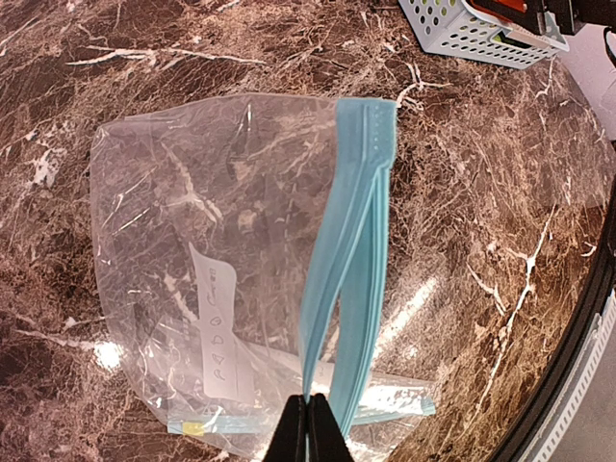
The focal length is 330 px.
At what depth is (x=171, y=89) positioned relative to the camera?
22.3cm

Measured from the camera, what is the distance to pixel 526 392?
26.7 centimetres

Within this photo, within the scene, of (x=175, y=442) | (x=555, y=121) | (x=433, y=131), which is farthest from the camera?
(x=555, y=121)

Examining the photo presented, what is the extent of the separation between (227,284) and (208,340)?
40mm

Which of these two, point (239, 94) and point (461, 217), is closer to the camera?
point (239, 94)

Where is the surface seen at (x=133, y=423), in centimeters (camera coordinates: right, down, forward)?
(-11.4, 13.1, 18.0)

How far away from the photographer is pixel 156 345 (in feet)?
0.641

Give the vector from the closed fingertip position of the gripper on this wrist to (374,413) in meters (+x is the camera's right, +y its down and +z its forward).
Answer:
(0.054, 0.081, 0.125)

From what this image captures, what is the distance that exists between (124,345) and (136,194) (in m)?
0.101

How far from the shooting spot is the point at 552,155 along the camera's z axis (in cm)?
33.4

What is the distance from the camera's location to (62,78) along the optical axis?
0.200 meters

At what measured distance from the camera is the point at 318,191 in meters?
0.237

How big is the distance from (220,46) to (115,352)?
0.246 m

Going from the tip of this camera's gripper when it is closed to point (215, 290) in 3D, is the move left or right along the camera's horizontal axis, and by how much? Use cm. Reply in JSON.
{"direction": "left", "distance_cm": 5.8}

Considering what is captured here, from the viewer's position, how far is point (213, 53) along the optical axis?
23.6 cm

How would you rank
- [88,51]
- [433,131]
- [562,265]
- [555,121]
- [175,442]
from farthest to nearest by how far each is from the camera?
1. [555,121]
2. [562,265]
3. [433,131]
4. [88,51]
5. [175,442]

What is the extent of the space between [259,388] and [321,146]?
0.180 metres

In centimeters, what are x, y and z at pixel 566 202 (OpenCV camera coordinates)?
(34.3, -3.8, 32.7)

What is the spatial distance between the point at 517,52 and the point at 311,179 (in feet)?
1.014

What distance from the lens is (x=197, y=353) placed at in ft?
0.661

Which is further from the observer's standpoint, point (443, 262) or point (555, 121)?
point (555, 121)

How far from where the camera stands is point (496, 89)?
32.0cm

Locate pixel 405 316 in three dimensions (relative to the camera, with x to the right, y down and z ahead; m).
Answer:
(0.082, 0.065, 0.242)

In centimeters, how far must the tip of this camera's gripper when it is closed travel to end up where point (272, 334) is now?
12.4

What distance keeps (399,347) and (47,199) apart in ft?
0.934

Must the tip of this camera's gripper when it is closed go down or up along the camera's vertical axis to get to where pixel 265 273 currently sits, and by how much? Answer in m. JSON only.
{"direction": "up", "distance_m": 0.026}

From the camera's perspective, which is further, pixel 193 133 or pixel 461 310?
pixel 461 310
